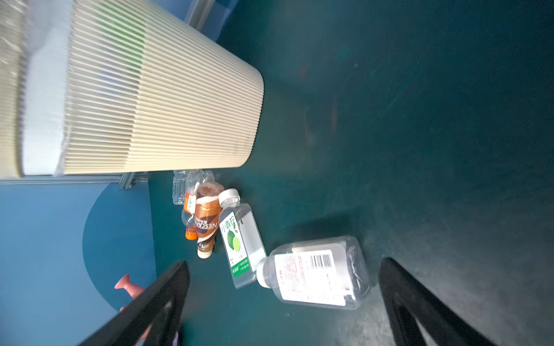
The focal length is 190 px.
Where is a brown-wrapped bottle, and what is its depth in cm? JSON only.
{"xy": [208, 209], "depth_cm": 39.0}
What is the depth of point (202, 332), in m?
0.468
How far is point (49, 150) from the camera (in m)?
0.190
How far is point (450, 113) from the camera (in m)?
0.187
